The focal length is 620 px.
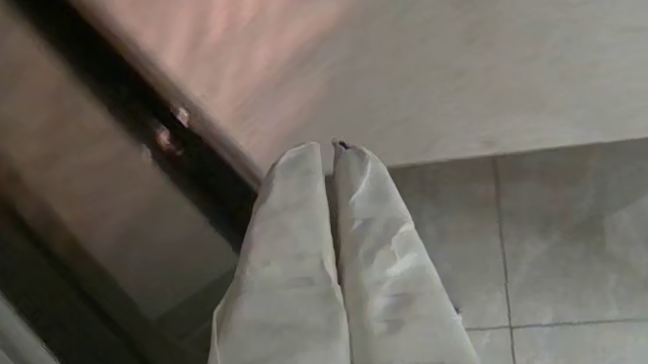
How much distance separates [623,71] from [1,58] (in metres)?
0.372

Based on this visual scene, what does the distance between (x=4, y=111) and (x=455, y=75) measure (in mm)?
282

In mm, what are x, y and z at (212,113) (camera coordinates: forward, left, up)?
(378, 69, 42)

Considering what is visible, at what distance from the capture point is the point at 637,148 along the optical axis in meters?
0.365

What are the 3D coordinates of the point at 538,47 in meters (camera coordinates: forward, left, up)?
(0.354, -0.116, 0.073)

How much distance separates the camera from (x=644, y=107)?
355 mm

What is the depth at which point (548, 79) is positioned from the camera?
0.356 m

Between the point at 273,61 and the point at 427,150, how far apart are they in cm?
10.4

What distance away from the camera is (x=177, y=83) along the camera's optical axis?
0.379 m

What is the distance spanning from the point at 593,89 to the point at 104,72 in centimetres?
28.7

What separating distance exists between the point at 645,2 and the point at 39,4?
355 mm

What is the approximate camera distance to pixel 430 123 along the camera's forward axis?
36.4cm

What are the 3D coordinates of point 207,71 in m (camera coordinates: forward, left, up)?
(0.376, 0.072, 0.067)

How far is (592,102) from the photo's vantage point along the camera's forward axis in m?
0.356

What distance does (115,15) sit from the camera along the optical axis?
0.380m

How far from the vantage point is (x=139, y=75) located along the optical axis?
1.252ft

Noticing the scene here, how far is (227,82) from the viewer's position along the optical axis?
0.375 metres
